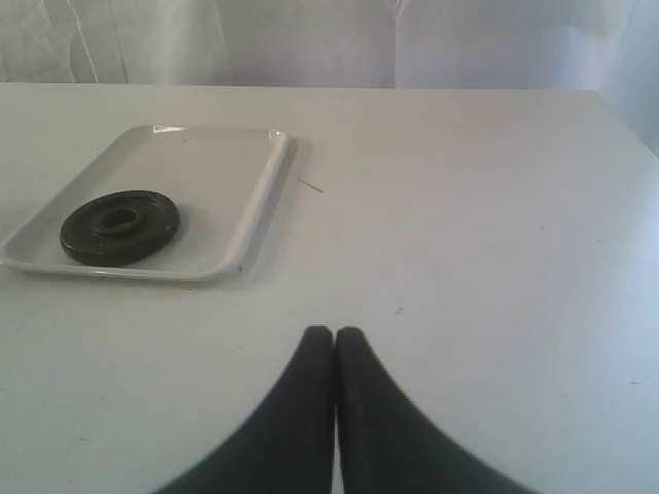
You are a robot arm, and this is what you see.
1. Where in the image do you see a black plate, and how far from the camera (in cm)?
(119, 227), 38.8 centimetres
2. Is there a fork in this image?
no
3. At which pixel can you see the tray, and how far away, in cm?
(221, 186), 46.3 centimetres
